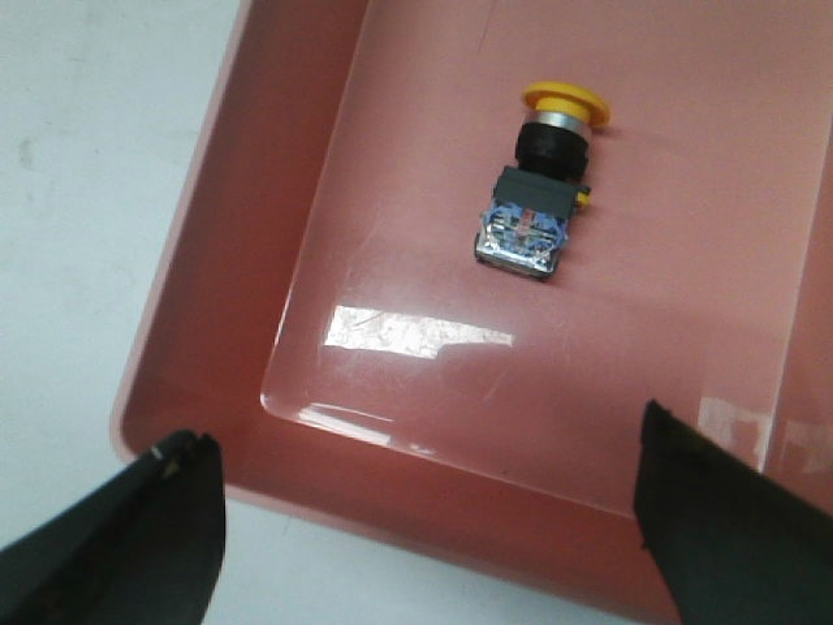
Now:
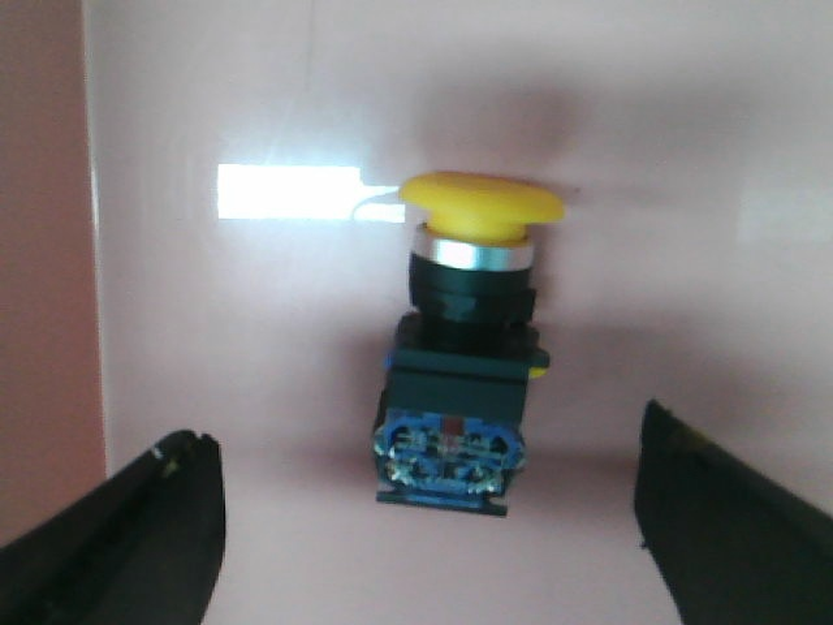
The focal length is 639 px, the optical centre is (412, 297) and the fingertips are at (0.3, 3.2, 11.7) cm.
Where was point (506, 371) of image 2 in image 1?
[565, 189]
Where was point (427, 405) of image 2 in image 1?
[516, 201]
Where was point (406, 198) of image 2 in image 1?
[527, 90]
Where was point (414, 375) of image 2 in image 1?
[512, 182]
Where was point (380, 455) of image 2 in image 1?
[482, 228]
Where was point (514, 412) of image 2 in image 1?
[565, 213]
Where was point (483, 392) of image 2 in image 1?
[550, 197]
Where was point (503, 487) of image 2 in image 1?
[549, 261]
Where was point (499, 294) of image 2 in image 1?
[570, 145]
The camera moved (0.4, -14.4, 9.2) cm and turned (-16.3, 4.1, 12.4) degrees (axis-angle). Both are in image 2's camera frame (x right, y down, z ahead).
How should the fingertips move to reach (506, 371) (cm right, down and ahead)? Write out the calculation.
Same point in image 1: (565, 189)
Lens distortion: small
Corrected for the turn = (565, 189) rotated by (16.3, -4.1, -12.4) degrees = (481, -38)
Disparity in y = -38 − 371 = -409 px
Pixels from centre = -38 − 297 = -335 px
Depth = (focal length × move down − pixels from centre × move ahead) ÷ disparity = (639 × (-14.4) − (-335) × 9.2) ÷ (-409) = (-9201.6 − (-3082)) ÷ (-409) = -6119.6 ÷ (-409) = 15.0 cm
Right of the camera = (x − centre x) × depth ÷ focal length = (506 − 412) × 15.0 ÷ 639 = 2.2 cm
Down from the camera = (y − centre y) × depth ÷ focal length = (371 − 297) × 15.0 ÷ 639 = 1.7 cm
Offset = (right, down, depth) − fingertips = (2.2, 1.7, 15.0) − (0.3, 3.2, 11.7) = (1.9, -1.5, 3.3) cm
Between the fingers? no
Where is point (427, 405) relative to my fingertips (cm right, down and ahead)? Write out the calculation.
Same point in image 1: (516, 201)
Lens distortion: small
Corrected for the turn = (516, 201) rotated by (16.3, -4.1, -12.4) degrees = (431, -13)
Disparity in y = -13 − 405 = -418 px
Pixels from centre = -13 − 297 = -310 px
Depth = (focal length × move down − pixels from centre × move ahead) ÷ disparity = (639 × (-14.4) − (-310) × 9.2) ÷ (-418) = (-9201.6 − (-2852)) ÷ (-418) = -6349.6 ÷ (-418) = 15.2 cm
Right of the camera = (x − centre x) × depth ÷ focal length = (427 − 412) × 15.2 ÷ 639 = 0.4 cm
Down from the camera = (y − centre y) × depth ÷ focal length = (405 − 297) × 15.2 ÷ 639 = 2.6 cm
Offset = (right, down, depth) − fingertips = (0.4, 2.6, 15.2) − (0.3, 3.2, 11.7) = (0.1, -0.6, 3.5) cm
Between the fingers? no
